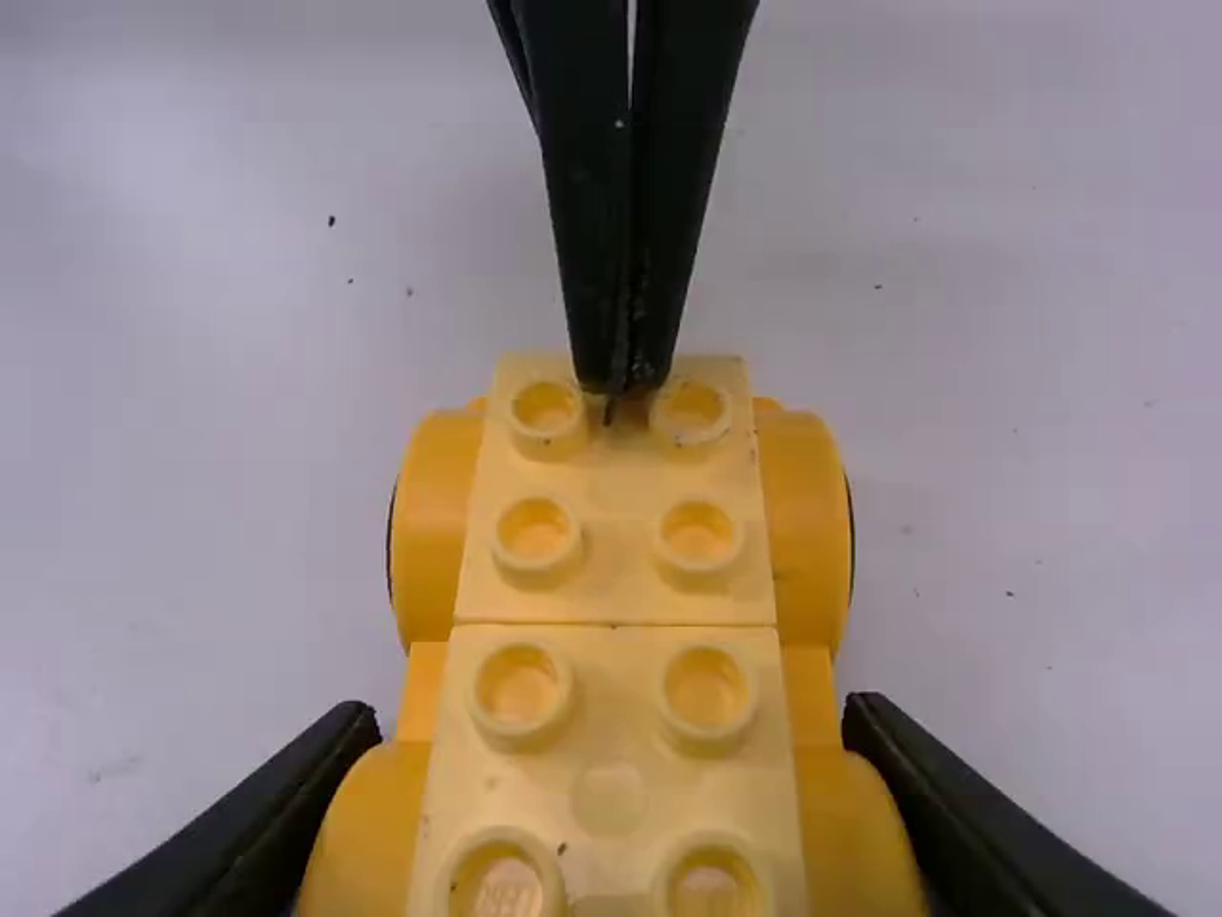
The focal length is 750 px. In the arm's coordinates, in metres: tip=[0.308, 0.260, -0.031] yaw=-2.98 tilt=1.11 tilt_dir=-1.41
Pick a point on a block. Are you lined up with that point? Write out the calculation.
Block: pixel (613, 763)
Spot straight below the gripper: (618, 742)
Error right in the picture ≈ 0.000 m
Error up in the picture ≈ -0.010 m
Picture right, in the arm's axes = (cos(yaw), sin(yaw)) = (cos(-2.98), sin(-2.98)) = (-0.987, -0.161)
Picture up, in the arm's axes = (-sin(yaw), cos(yaw)) = (0.161, -0.987)
Move = error right × picture right + error up × picture up = 0.000 × (-0.987, -0.161) + (-0.010) × (0.161, -0.987) = (-0.002, 0.010) m
New position = tip + move = (0.308, 0.260) + (-0.002, 0.010) = (0.306, 0.270) m
Length of the move = √((-0.002)² + 0.010²) = 0.010 m
Lined up (within 0.02 m)? 0.010 < 0.02, so yes
